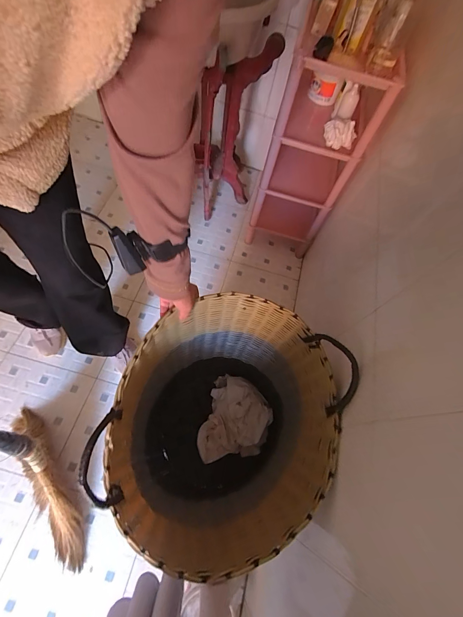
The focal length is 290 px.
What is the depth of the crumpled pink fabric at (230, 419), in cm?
86.2
